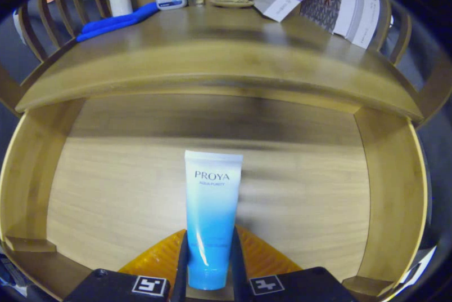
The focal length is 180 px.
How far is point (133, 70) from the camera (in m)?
0.125
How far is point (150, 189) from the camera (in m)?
0.197
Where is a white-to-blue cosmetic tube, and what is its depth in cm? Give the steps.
Pixel: (212, 207)
Opposite edges: (186, 219), (234, 223)
Size in pixels = √((234 − 186)² + (223 − 219)²) = 48 px
Physical size ≈ 3.5 cm
Depth = focal length × physical size ÷ size in pixels = 180 × 3.5 ÷ 48 = 13.1 cm
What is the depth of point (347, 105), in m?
0.208
